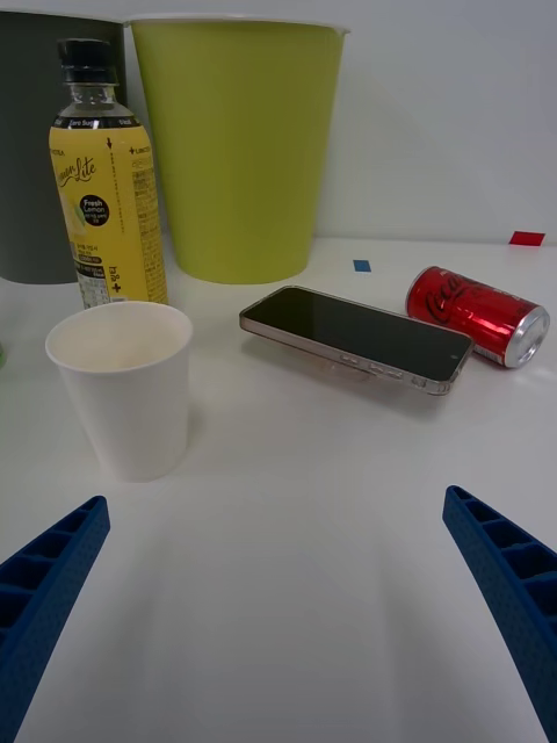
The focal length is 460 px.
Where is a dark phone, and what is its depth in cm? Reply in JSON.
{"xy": [357, 336], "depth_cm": 32.4}
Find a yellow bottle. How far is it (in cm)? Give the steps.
Position in the image: (107, 185)
Opposite edges: (56, 179), (154, 167)
Apparent span = √((154 - 56)² + (179 - 167)²) = 99 px
Physical span ≈ 6.2 cm
Depth = focal length × physical span / apparent span = 460 × 6.2 / 99 = 28.8 cm
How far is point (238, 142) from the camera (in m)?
0.402
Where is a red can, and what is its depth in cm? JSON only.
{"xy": [477, 315], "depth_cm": 36.0}
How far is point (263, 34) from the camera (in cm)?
35.0
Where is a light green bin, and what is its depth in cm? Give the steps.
Position in the image: (239, 152)
Opposite edges: (237, 20), (237, 283)
Apparent span = 283 - 20 = 263 px
Physical span ≈ 22.6 cm
Depth = focal length × physical span / apparent span = 460 × 22.6 / 263 = 39.5 cm
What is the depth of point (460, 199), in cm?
60.1
